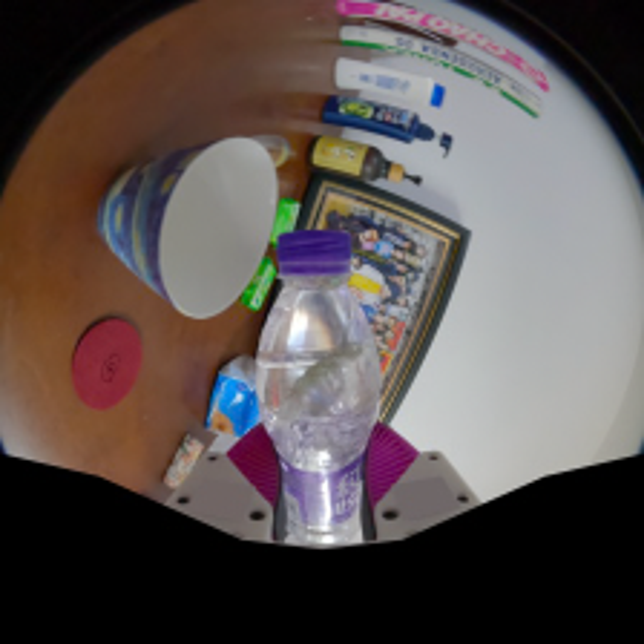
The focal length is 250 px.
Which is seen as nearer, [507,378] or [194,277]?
[194,277]

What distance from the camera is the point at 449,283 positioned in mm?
460

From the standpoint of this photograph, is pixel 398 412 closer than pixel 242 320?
No

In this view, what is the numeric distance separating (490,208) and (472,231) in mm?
86

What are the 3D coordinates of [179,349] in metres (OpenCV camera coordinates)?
(-0.173, 0.034, 0.265)

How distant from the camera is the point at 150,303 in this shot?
0.195 metres

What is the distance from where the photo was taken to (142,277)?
3.69 inches

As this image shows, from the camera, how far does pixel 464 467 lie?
2.029ft

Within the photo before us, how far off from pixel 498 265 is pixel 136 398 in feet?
2.341

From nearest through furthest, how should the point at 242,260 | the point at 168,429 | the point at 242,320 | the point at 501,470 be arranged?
the point at 242,260
the point at 168,429
the point at 242,320
the point at 501,470

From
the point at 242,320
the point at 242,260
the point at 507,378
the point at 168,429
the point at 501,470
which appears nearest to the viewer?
the point at 242,260

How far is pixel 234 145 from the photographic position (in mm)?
81

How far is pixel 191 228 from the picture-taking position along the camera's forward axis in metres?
0.085

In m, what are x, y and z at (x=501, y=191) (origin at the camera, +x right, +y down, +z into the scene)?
(0.441, -0.321, 0.435)

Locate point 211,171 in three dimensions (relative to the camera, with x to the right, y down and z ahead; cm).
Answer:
(-4.4, -5.9, 7.9)

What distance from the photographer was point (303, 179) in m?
0.411

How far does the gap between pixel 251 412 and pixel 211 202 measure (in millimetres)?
372

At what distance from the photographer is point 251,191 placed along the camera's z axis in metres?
0.114

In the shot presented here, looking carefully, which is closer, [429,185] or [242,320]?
[242,320]

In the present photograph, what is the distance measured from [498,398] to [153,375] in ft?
2.527

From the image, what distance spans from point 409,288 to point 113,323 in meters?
0.495

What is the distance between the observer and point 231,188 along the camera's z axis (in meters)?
0.098

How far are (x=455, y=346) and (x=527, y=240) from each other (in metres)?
0.348
